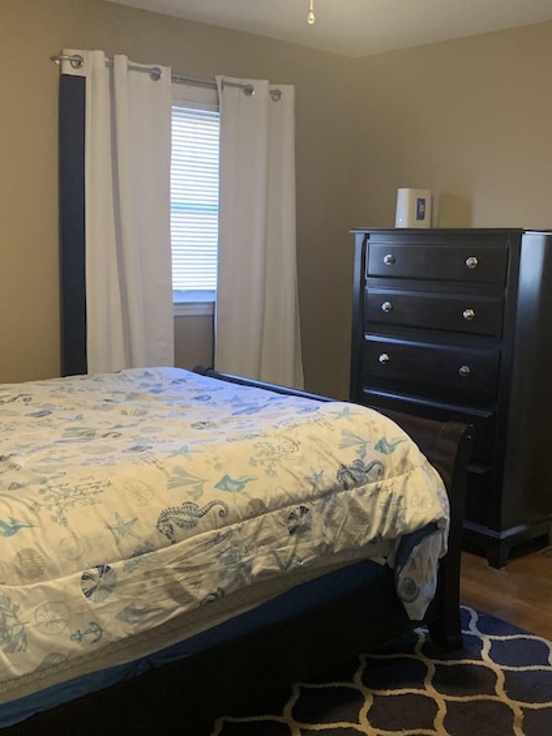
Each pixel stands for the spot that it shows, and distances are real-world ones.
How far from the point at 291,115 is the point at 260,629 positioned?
2.86 metres

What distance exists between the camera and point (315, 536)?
2.20m

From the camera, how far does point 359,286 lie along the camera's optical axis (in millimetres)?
3979

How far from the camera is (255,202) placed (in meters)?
4.19

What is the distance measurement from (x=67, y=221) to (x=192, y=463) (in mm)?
1929

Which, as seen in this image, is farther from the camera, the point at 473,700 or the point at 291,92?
the point at 291,92

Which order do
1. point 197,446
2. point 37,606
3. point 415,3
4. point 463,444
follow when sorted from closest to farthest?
point 37,606 → point 197,446 → point 463,444 → point 415,3

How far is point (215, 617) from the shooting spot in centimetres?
211

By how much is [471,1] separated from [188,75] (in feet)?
4.40

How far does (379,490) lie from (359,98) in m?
2.93

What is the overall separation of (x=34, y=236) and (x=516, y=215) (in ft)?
7.24

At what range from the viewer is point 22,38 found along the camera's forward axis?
350 centimetres

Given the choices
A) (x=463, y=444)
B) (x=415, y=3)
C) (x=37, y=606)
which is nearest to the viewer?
(x=37, y=606)

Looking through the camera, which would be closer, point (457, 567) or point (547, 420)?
point (457, 567)

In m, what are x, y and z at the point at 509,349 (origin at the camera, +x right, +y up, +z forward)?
(0.97, 0.08, 3.36)

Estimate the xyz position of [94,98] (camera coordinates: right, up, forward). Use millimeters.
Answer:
(-779, 1157, 3625)

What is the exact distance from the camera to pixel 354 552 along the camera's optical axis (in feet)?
7.80

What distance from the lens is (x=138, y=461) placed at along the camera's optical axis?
206 cm

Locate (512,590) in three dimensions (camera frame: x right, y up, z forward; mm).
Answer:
(968, -912, 3262)

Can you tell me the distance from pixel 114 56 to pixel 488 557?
2747 mm

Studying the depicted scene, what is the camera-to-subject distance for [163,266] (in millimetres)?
3902

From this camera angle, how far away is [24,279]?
3.60m

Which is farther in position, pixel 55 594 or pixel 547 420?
pixel 547 420
